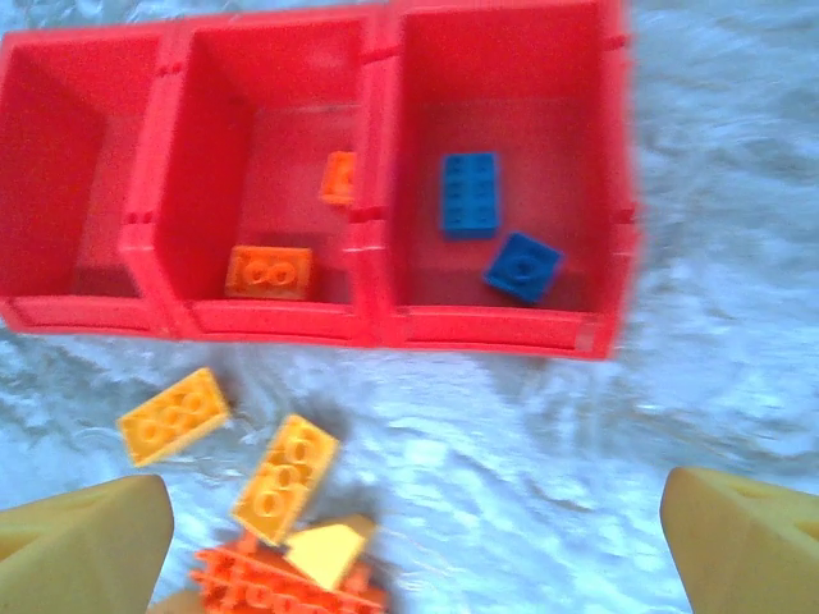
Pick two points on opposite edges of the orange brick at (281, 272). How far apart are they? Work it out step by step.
True size ≈ 5.2 cm
Edges: (228, 271), (312, 274)
Size in pixels = √((312 - 228)² + (274 - 271)²) = 84 px
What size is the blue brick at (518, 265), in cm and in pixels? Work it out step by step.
True size ≈ 3.3 cm
Edges: (498, 255), (552, 282)
Size in pixels = √((552 - 498)² + (282 - 255)²) = 60 px
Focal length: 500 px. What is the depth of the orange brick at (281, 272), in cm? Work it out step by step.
Distance from the camera = focal length · true size / size in pixels = 500 · 5.2 / 84 = 31.0 cm
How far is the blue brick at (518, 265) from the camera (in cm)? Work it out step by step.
Distance from the camera = focal length · true size / size in pixels = 500 · 3.3 / 60 = 27.5 cm
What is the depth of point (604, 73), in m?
0.237
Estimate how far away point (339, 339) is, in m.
0.271
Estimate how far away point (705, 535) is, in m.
0.081
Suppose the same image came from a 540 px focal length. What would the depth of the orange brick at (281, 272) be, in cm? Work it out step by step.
Distance from the camera = focal length · true size / size in pixels = 540 · 5.2 / 84 = 33.4 cm
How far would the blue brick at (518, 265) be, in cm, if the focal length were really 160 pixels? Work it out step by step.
Distance from the camera = focal length · true size / size in pixels = 160 · 3.3 / 60 = 8.8 cm
